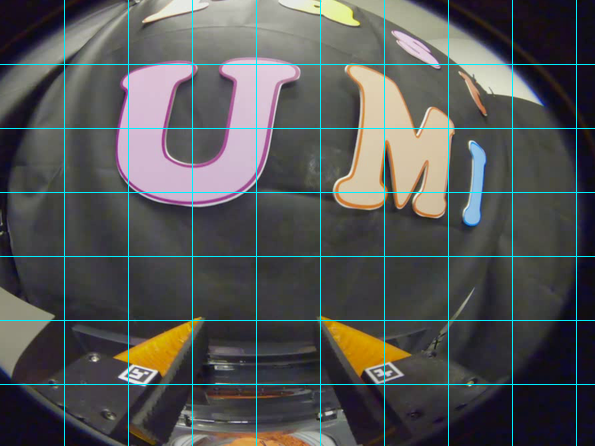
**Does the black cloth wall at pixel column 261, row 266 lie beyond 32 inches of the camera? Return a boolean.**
false

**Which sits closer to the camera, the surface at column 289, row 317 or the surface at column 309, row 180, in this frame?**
the surface at column 309, row 180

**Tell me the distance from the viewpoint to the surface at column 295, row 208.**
around 13.3 inches

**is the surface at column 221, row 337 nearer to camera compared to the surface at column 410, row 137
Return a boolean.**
false

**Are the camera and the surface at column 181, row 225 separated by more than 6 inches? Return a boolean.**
true

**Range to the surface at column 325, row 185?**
around 13.2 inches

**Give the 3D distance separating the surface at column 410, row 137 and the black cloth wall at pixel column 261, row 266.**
around 14.8 inches

